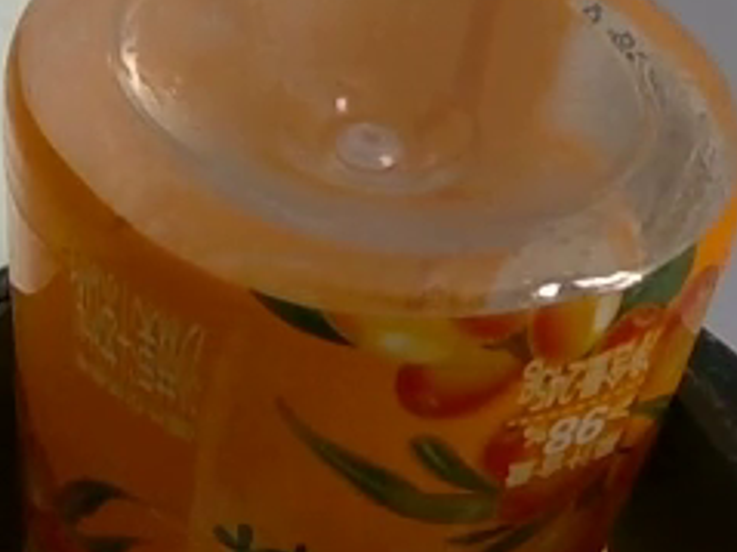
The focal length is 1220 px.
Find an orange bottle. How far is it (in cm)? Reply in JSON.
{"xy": [380, 186], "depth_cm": 9.2}
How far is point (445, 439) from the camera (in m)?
0.084
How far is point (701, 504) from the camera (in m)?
0.098
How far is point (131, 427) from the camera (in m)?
0.090
